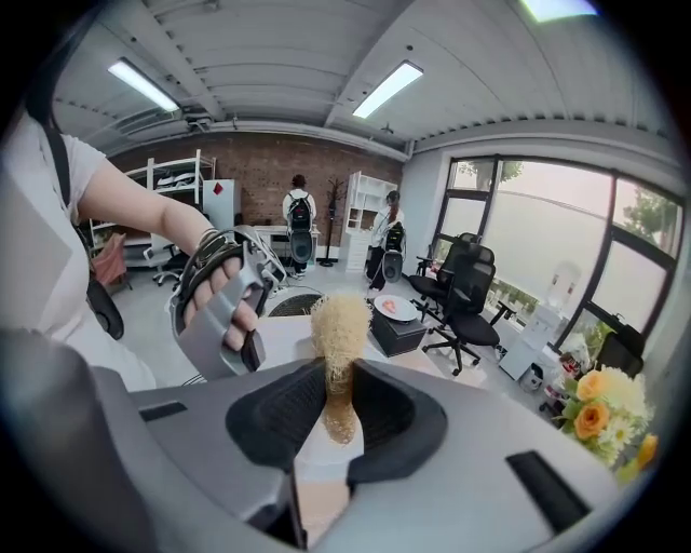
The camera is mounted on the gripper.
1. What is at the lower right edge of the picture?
A bunch of orange, white and yellow flowers
2. The point at <276, 239> to the scrubber at <340, 322>, how far?
About 3.11 m
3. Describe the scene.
A gripper holds a tan, bristly object above a table in a bright office-like room with large windows. A person on the left has a hand in a grey handheld device, and two people wearing backpacks stand further back. Black office chairs, white shelves and a plate on a dark box are also visible.
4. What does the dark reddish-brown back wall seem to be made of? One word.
Brick
